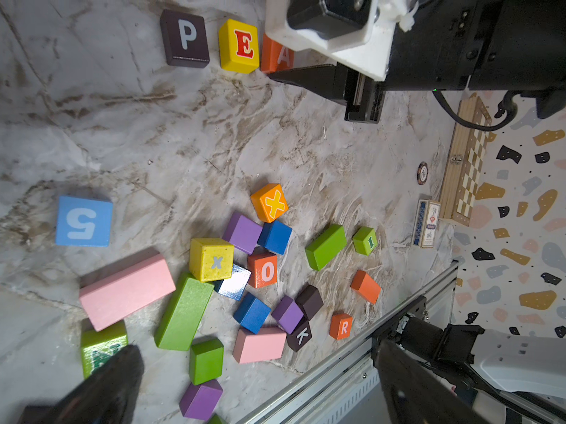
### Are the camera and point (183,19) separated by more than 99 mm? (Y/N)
Y.

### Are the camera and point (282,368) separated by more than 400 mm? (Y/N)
N.

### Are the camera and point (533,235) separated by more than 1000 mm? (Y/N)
N.

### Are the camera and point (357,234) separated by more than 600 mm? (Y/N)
N.

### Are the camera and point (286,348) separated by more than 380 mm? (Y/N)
N.

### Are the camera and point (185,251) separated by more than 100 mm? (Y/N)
Y.

